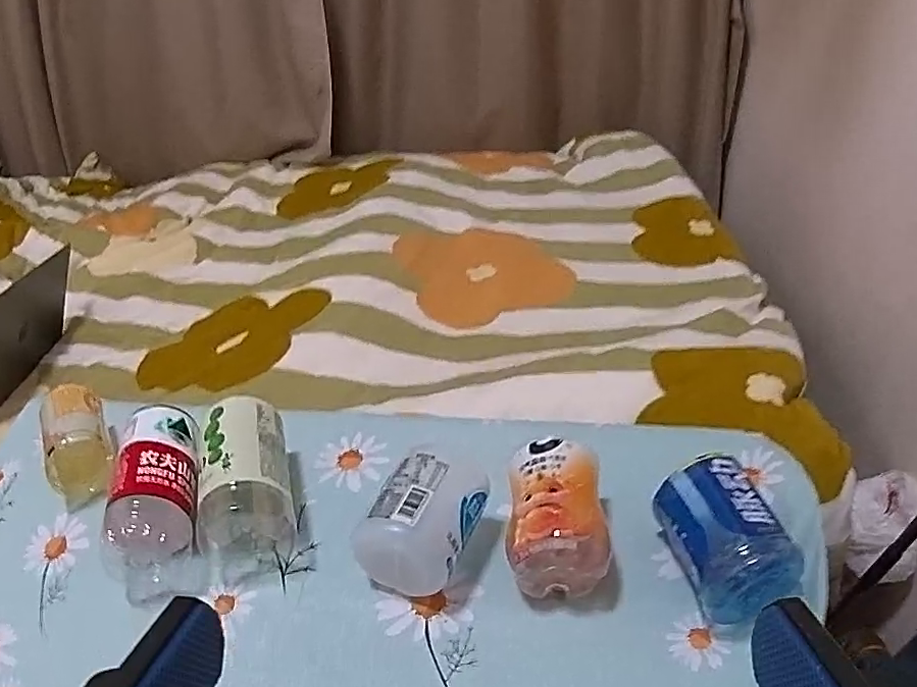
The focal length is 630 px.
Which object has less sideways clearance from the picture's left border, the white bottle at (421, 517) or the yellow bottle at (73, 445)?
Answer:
the yellow bottle
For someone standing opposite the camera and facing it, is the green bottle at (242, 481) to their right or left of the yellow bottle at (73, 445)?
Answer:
left
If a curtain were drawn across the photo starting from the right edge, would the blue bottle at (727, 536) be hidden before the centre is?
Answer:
yes
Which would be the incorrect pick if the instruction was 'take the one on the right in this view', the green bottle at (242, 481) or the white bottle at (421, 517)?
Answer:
the green bottle
